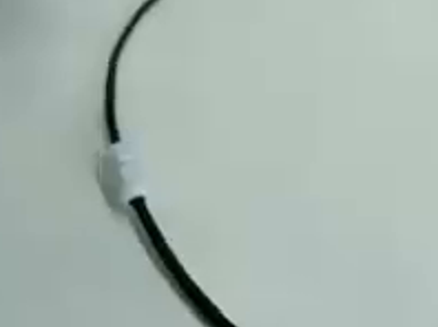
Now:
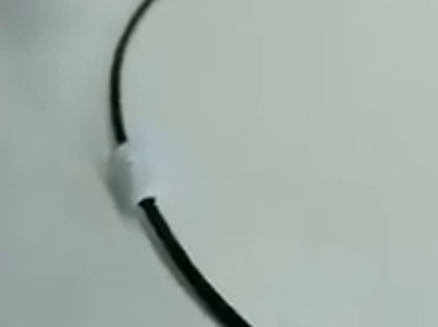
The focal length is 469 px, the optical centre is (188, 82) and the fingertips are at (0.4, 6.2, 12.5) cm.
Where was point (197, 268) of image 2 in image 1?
[185, 269]
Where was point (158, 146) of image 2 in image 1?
[149, 147]
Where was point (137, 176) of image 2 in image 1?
[128, 174]
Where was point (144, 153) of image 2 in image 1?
[136, 152]
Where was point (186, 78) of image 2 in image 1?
[179, 84]
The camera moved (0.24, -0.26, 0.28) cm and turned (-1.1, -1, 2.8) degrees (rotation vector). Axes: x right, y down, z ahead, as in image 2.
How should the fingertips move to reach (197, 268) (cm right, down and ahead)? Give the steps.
Same point in image 1: (185, 269)
Lens distortion: too large to triangulate
Depth ≈ 18.9 cm
Right of the camera ≈ 0.4 cm
Down from the camera ≈ 7.9 cm
From the fingertips = (right, down, depth) − fingertips = (0.4, 7.9, 18.9) − (0.4, 6.2, 12.5) = (0.0, 1.7, 6.4) cm
Would the fingertips close on that exact spot? no
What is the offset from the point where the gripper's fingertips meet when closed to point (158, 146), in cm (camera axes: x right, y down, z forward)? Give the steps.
Same point in image 1: (149, 147)
Lens distortion: small
Without the rotation = (149, 147) rotated by (1.1, 1, -2.8) degrees = (160, 139)
Disparity in y = 139 − 146 = -7 px, too small to triangulate
Depth ≈ 24.8 cm
Right of the camera = (x − centre x) × depth / focal length = (158 − 188) × 24.8 / 469 = -1.6 cm
Down from the camera = (y − centre y) × depth / focal length = (146 − 82) × 24.8 / 469 = 3.4 cm
From the fingertips = (right, down, depth) − fingertips = (-1.6, 3.4, 24.8) − (0.4, 6.2, 12.5) = (-2.0, -2.8, 12.3) cm
Would the fingertips close on that exact spot? no
